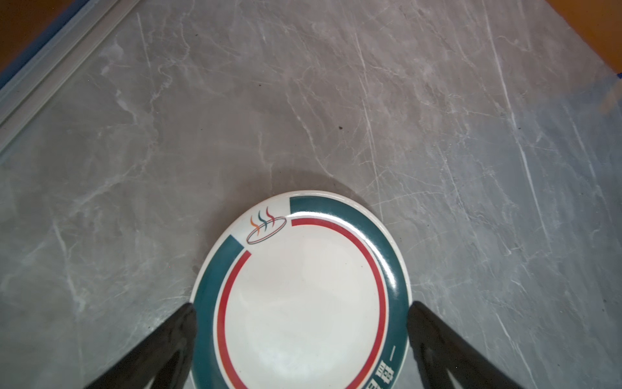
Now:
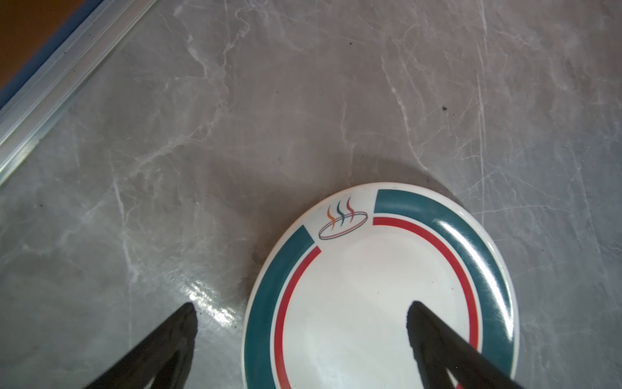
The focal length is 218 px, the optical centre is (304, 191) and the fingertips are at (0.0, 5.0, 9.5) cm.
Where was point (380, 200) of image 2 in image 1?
[294, 206]
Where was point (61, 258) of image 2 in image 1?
[4, 302]
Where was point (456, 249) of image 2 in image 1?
[360, 236]
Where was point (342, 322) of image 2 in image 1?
[277, 309]
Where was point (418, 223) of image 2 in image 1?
[329, 219]
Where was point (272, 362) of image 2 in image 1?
[217, 356]
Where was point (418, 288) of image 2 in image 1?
[335, 270]
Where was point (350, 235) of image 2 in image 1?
[274, 237]
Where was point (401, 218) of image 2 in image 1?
[314, 217]
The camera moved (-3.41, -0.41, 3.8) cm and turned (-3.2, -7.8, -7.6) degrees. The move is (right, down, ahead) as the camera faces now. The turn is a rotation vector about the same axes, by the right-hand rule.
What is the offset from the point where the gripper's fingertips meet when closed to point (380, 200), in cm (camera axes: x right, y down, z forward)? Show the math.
In image 1: (294, 206)
Lens distortion: small
Corrected for the turn = (294, 206) rotated by (3.2, 7.8, 7.6) degrees = (323, 194)
Shift in x = 323 - 380 = -57 px
Pixels from centre = 323 - 304 = 19 px
Depth = (focal length × move right - pixels from centre × move ahead) / shift = (218 × (-3.41) - 19 × 3.8) / (-57) = (-743.38 - 72.2) / (-57) = -815.58 / (-57) = 14.3 cm
Right of the camera = (x - centre x) × depth / focal length = (380 - 304) × 14.3 / 218 = 5.0 cm
Down from the camera = (y - centre y) × depth / focal length = (200 - 191) × 14.3 / 218 = 0.6 cm
From the fingertips = (right, down, depth) - fingertips = (5.0, 0.6, 14.3) - (0.0, 5.0, 9.5) = (5.0, -4.4, 4.8) cm
If I closed now, would that point be between the fingertips? no
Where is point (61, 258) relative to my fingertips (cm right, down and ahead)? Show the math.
In image 1: (4, 302)
Lens distortion: small, but non-square pixels can throw off triangulation
Depth by eye ≈ 13.0 cm
Right of the camera ≈ -14.5 cm
Down from the camera ≈ 3.8 cm
From the fingertips = (right, down, depth) - fingertips = (-14.5, 3.8, 13.0) - (0.0, 5.0, 9.5) = (-14.5, -1.2, 3.5) cm
If I closed now, would that point be between the fingertips? no
